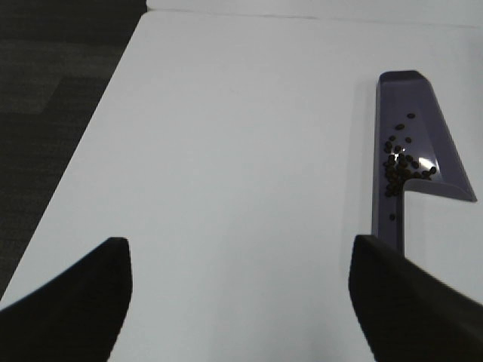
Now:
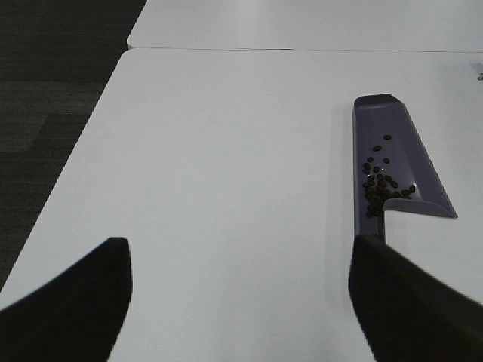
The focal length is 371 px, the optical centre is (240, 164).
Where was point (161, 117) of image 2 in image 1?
[180, 85]
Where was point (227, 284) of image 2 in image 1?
[243, 255]
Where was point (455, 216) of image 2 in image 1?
[474, 200]
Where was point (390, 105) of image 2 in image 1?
[415, 82]
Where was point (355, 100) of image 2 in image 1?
[380, 76]
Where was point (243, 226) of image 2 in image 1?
[260, 199]
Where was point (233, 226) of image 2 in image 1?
[250, 199]
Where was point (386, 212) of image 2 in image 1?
[405, 192]
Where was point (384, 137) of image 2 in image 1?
[407, 116]
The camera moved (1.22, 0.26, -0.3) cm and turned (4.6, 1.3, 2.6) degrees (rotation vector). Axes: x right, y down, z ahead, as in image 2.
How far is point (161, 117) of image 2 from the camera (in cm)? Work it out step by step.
Same point in image 1: (180, 85)
Lens distortion: small
Corrected for the turn = (180, 85) rotated by (-4.6, -1.3, -2.6) degrees = (169, 118)
Shift in x = 169 - 161 = 8 px, too small to triangulate
Estimated depth ≈ 55.2 cm
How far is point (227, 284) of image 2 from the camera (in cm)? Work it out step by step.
Same point in image 1: (243, 255)
Lens distortion: small
Corrected for the turn = (243, 255) rotated by (-4.6, -1.3, -2.6) degrees = (239, 287)
Shift in x = 239 - 227 = 12 px
Pixels from centre = 239 - 240 = -1 px
Depth = (focal length × move right - pixels from centre × move ahead) / shift = (371 × 1.22 - (-1) × (-0.3)) / 12 = (452.62 - 0.3) / 12 = 452.32 / 12 = 37.7 cm
